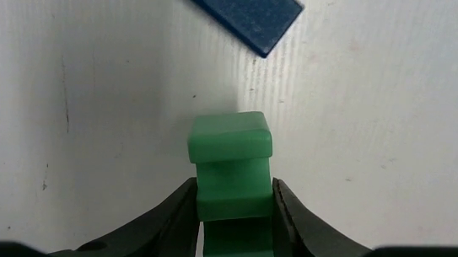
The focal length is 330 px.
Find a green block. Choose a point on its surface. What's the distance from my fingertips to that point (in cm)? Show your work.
Where the fingertips would meet: at (236, 186), depth ≈ 14.9 cm
Green block: at (227, 136), depth ≈ 11.9 cm
Ahead = object depth - fingertip depth = 11.9 - 14.9 = -3.0 cm
Right of the fingertips ≈ -0.2 cm
Down from the fingertips ≈ -2.1 cm
Total distance = √(ahead² + right² + down²) = √((-3.0)² + (-0.2)² + (-2.1)²) = 3.7 cm
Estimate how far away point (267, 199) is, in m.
0.129
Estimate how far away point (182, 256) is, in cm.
10.5
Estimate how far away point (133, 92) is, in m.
0.164
